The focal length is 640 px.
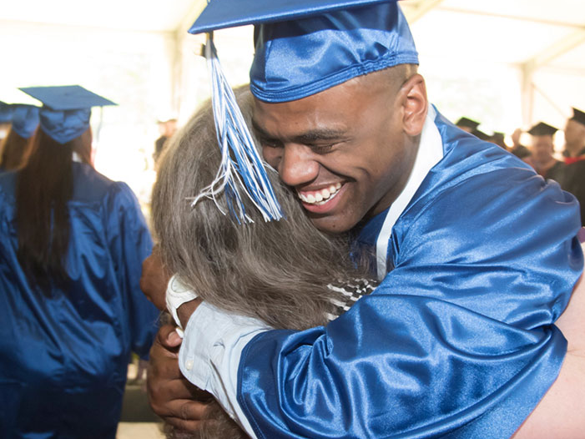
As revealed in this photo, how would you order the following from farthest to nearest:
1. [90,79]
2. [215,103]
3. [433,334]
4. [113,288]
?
[90,79] → [113,288] → [215,103] → [433,334]

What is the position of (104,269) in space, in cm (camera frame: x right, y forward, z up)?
(-93, 318, -25)

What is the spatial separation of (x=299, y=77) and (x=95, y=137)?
2.64 m

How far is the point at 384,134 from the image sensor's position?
1.08 m

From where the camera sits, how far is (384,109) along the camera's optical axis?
3.53 ft

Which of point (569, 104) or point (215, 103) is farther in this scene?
point (569, 104)

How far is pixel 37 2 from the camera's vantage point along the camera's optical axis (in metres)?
11.4

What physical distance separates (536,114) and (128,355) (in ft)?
43.0

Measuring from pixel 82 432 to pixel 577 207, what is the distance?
285 centimetres

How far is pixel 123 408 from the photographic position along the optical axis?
15.0 ft

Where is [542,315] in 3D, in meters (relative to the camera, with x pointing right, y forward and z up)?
(0.36, 0.92, -0.14)

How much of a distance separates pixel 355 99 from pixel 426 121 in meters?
0.22

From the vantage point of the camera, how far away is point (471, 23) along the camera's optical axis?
40.3 feet

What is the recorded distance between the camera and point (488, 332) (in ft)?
2.90

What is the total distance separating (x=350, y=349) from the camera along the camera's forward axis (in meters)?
0.89

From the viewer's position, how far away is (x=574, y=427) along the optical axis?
0.93 m

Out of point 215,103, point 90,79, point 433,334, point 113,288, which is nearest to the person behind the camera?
point 433,334

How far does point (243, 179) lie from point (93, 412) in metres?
2.51

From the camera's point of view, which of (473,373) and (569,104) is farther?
(569,104)

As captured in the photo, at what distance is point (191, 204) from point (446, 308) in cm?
47

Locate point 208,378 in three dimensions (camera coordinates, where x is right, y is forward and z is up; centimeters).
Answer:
(-13, 101, -25)

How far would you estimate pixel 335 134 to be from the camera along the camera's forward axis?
104 centimetres

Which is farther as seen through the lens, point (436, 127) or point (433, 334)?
point (436, 127)
